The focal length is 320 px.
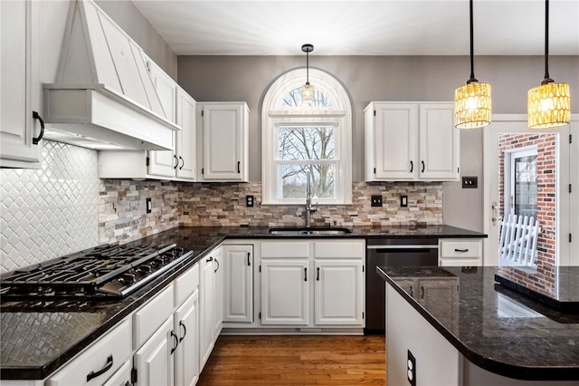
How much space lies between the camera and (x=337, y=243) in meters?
2.93

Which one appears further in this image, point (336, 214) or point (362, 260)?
point (336, 214)

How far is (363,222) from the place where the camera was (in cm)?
363

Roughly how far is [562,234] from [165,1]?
4.57 metres

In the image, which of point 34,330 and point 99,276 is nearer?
point 34,330

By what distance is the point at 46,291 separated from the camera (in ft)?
4.12

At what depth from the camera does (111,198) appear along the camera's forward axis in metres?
2.32

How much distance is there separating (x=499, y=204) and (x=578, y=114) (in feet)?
4.21

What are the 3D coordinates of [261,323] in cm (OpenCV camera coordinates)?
(-25, 119, 296)

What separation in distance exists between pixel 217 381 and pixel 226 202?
5.93ft

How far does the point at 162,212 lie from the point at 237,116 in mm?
1212

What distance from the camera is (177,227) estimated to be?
11.6 ft

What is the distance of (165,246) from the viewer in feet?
6.90

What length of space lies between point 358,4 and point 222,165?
1.89m

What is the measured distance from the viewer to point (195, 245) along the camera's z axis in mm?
2416

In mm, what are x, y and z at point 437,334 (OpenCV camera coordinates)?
(499, 477, 1095)

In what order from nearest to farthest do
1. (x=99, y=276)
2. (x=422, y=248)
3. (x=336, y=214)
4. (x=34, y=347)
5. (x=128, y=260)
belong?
1. (x=34, y=347)
2. (x=99, y=276)
3. (x=128, y=260)
4. (x=422, y=248)
5. (x=336, y=214)

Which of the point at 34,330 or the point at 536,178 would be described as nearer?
the point at 34,330

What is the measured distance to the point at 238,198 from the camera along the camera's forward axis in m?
3.62

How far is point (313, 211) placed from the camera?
11.8ft

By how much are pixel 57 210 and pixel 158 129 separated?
705 mm

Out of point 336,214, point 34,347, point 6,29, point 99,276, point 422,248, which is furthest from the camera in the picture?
point 336,214

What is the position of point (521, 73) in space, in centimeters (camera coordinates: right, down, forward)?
(261, -134, 365)
